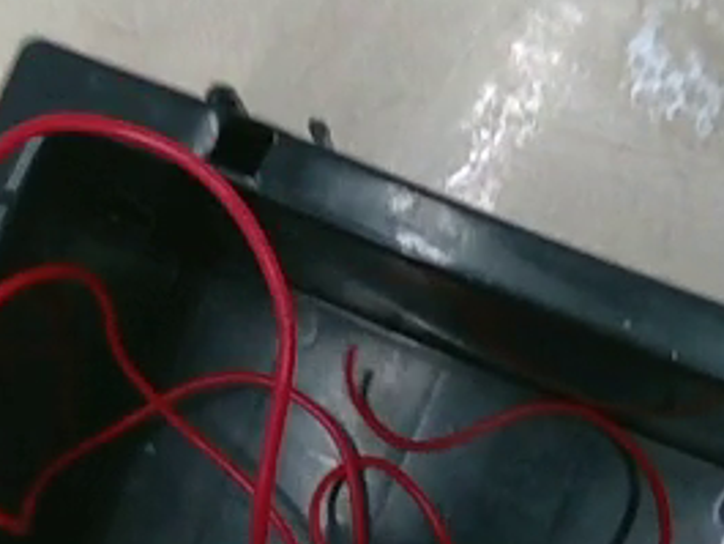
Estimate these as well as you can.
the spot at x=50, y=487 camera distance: 185 mm
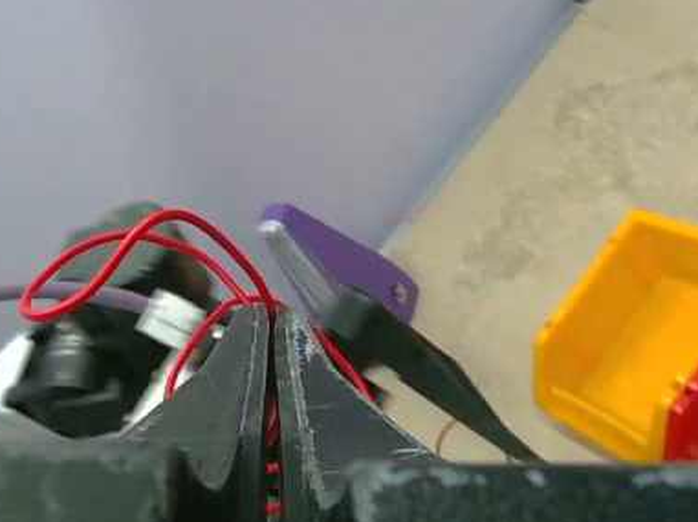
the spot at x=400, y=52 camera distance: 890 mm
